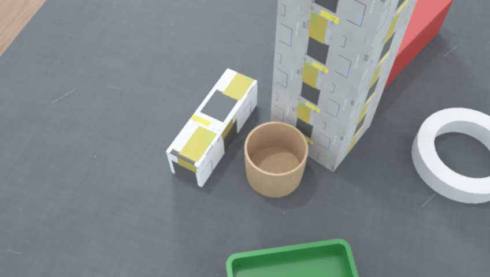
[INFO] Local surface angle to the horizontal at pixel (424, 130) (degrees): 0
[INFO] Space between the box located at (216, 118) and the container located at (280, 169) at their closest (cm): 2.9
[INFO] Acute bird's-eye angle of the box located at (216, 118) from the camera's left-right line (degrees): 61
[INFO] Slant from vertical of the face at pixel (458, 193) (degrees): 0
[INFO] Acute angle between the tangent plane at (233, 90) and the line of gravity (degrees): 90
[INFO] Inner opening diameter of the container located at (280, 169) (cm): 6.2
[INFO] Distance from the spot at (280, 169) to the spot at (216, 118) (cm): 9.2
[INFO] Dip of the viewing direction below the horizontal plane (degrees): 57
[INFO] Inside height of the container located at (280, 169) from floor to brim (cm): 4.6
